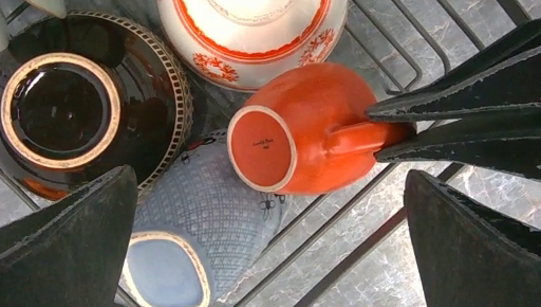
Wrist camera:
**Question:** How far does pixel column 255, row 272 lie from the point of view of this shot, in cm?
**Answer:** 31.3 centimeters

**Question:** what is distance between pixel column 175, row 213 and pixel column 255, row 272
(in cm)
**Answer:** 12.7 centimeters

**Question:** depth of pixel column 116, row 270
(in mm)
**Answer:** 133 millimeters

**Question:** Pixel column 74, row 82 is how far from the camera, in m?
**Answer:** 0.209 meters

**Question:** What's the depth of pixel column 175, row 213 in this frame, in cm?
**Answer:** 20.1 centimeters

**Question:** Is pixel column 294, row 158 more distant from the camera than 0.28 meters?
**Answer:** No

